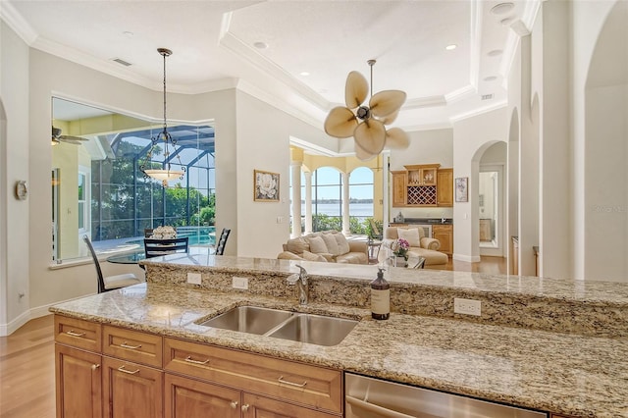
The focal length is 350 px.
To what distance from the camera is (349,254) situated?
6.94 meters

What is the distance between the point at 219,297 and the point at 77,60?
14.0ft

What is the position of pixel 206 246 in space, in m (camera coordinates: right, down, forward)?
(-1.78, 0.62, 5.80)

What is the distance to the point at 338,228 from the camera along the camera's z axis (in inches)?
526

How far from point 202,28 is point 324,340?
363 centimetres

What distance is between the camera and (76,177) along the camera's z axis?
4.96 metres

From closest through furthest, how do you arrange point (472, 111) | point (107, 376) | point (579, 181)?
point (107, 376) → point (579, 181) → point (472, 111)

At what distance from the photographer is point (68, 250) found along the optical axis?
187 inches

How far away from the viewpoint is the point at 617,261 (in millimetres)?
2732

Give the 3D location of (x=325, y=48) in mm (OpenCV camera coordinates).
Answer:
(154, -2185, 4785)

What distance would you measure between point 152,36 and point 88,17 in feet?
2.04

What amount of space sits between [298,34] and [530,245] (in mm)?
3840

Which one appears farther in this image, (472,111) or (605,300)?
(472,111)

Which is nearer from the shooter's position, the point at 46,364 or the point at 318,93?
the point at 46,364

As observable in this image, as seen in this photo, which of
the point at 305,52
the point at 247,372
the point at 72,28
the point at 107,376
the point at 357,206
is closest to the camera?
the point at 247,372

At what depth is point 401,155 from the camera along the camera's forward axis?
9516 millimetres

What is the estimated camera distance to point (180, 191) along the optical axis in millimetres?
6102

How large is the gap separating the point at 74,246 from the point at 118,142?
5.60 feet

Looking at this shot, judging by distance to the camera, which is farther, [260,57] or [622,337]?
[260,57]

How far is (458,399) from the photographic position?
1.08 metres

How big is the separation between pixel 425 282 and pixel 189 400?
1222 mm

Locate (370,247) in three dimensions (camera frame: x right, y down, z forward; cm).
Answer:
(111, 76, 689)

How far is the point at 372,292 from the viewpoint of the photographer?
5.46ft
